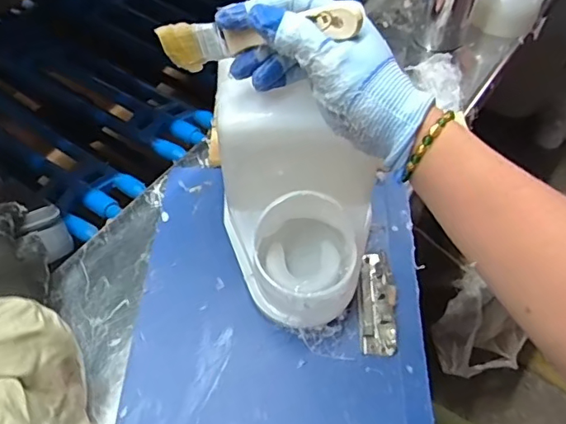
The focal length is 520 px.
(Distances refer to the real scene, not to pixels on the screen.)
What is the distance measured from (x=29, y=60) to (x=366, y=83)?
2.104 ft

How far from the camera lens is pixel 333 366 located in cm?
44.7

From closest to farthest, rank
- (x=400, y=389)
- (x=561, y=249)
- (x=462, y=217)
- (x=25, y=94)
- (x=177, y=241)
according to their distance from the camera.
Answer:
(x=561, y=249), (x=462, y=217), (x=400, y=389), (x=177, y=241), (x=25, y=94)

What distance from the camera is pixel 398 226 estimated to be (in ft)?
1.729

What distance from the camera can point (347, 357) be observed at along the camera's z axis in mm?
451

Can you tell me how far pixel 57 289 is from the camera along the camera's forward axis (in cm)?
49.2

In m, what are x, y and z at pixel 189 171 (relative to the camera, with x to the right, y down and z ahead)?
(-0.103, -0.044, 0.567)

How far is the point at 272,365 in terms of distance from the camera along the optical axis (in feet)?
1.470

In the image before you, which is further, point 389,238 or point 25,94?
point 25,94

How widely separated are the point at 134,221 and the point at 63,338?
182mm

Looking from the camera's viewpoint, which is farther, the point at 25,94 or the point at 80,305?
the point at 25,94

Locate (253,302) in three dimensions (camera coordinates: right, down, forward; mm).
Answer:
(-27, 83, 474)

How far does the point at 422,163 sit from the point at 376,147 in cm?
3.2

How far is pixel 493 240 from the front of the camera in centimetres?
31.8

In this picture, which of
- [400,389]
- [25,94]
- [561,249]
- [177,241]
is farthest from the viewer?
[25,94]

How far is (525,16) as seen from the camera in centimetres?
72.8

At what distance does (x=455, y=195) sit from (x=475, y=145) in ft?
0.109

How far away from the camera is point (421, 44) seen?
719mm

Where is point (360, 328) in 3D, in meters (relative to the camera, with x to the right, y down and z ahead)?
(0.070, 0.105, 0.466)

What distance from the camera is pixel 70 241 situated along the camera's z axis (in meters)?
0.551

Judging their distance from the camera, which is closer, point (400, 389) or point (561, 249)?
point (561, 249)

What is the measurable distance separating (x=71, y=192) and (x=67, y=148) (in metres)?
0.084

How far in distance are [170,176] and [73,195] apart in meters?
0.124
